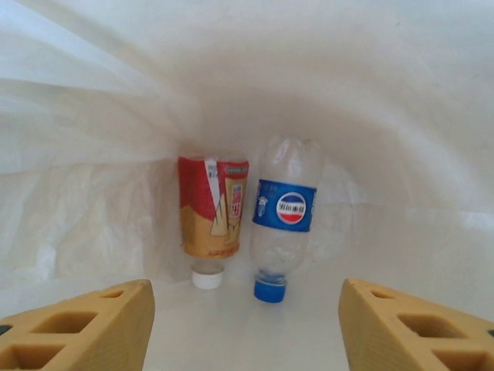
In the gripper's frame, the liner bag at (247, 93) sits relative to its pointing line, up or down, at 29 mm up.
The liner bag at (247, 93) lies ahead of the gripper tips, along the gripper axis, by 171 mm.
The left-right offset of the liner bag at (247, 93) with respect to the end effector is 1 mm to the left.
